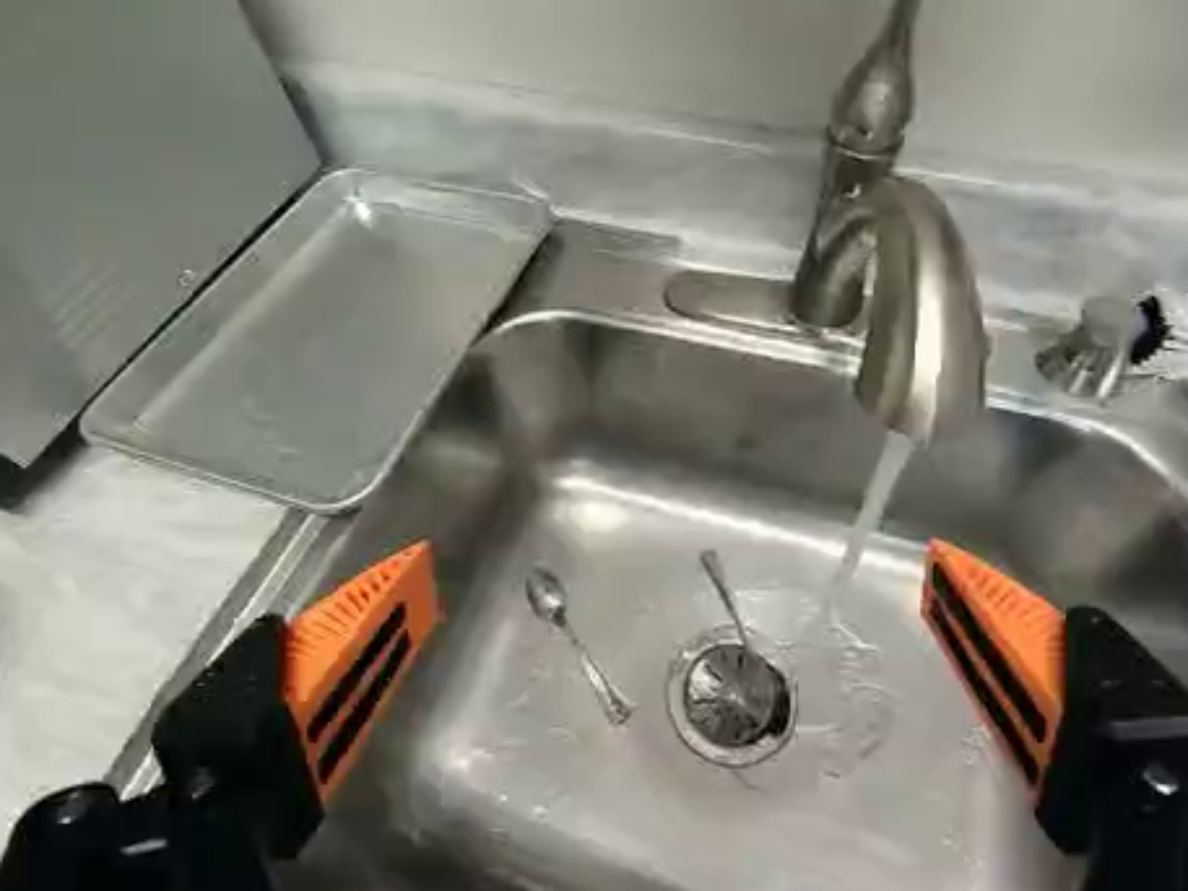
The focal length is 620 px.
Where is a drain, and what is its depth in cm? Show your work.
Pixel: (729, 694)
Edge pixels: (681, 654), (776, 750)
Size in pixels = sqrt((776 - 681)^2 + (750 - 654)^2) = 135 px
Physical size: about 11.2 cm
Depth = focal length * physical size / size in pixels = 620 * 11.2 / 135 = 51.4 cm
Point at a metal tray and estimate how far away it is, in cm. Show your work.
Pixel: (289, 388)
Edge pixels: (204, 475), (474, 190)
Size in pixels = sqrt((474 - 204)^2 + (475 - 190)^2) = 393 px
Physical size: about 32.4 cm
Depth = focal length * physical size / size in pixels = 620 * 32.4 / 393 = 51.1 cm
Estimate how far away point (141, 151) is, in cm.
42.1
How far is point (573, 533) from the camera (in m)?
0.614
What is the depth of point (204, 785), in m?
0.100
